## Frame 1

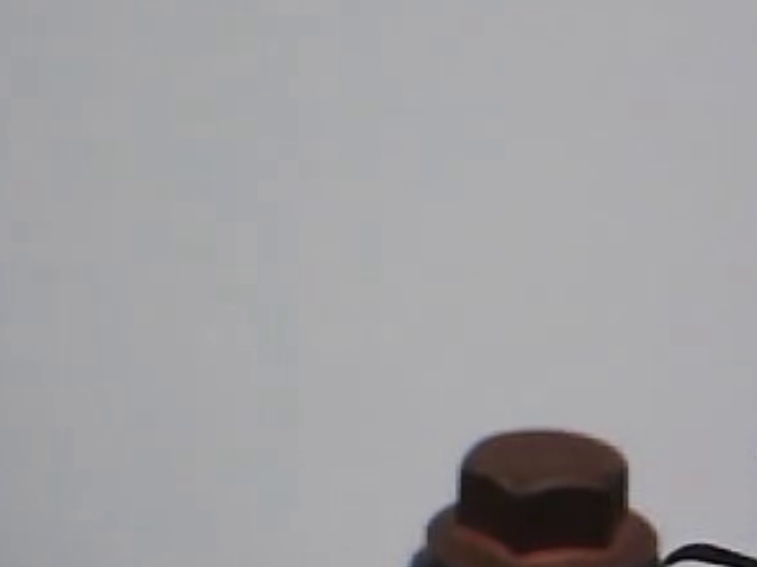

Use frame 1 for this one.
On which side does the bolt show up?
right
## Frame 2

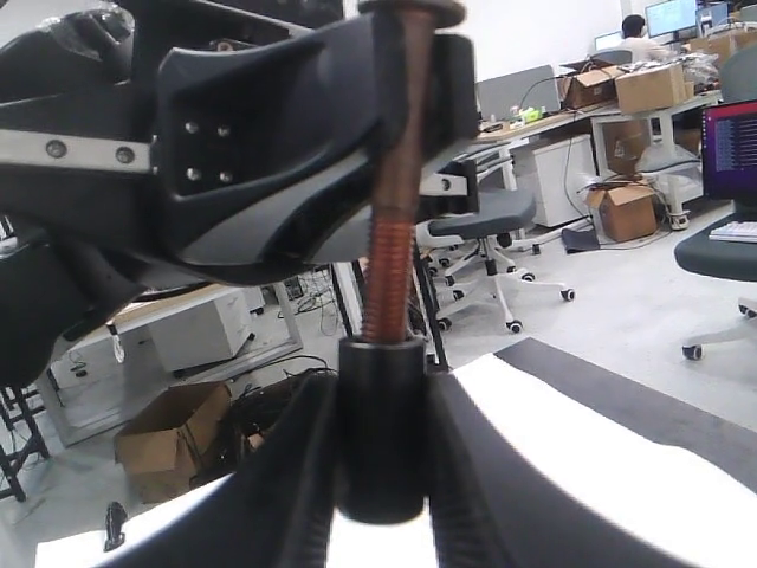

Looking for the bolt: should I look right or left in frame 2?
left
